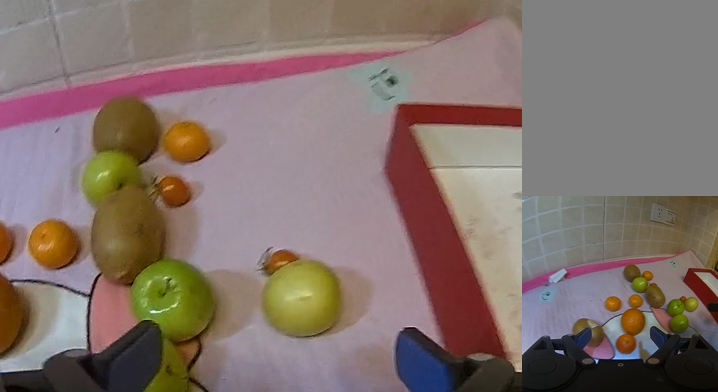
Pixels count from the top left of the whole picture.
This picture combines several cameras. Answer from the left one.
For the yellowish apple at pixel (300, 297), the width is 0.048 m.
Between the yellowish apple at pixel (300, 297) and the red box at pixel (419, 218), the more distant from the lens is the red box.
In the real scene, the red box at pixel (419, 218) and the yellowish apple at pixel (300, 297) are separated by 0.108 m, point to point.
